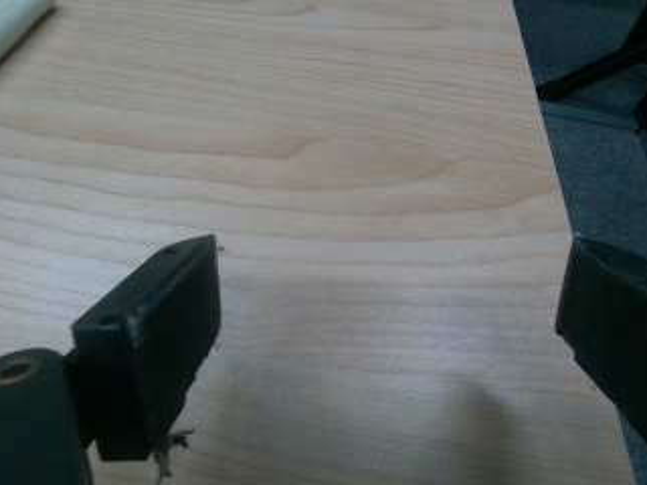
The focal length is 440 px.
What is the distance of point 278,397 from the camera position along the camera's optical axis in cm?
11.1

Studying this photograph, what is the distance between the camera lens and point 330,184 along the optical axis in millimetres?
156

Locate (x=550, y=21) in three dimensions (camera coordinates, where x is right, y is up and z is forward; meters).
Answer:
(0.719, 0.700, 1.344)

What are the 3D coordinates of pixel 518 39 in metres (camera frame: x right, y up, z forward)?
(0.101, 0.106, 0.222)

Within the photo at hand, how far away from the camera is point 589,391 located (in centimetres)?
11.8

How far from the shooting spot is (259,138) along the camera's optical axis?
0.167 m

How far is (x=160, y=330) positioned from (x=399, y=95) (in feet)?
0.504

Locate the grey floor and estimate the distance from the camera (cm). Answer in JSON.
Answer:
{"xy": [625, 172], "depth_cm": 103.9}

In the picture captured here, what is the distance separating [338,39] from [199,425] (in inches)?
7.10

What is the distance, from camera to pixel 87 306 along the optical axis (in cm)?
12.2

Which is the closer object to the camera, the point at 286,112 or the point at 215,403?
the point at 215,403

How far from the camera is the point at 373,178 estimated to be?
15.9 centimetres

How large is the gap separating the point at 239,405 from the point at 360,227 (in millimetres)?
67

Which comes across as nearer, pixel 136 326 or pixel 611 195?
pixel 136 326

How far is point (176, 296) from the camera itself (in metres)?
0.076

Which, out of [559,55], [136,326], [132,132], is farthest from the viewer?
[559,55]

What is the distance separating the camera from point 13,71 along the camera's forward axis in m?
0.178

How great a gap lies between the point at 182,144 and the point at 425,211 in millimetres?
90
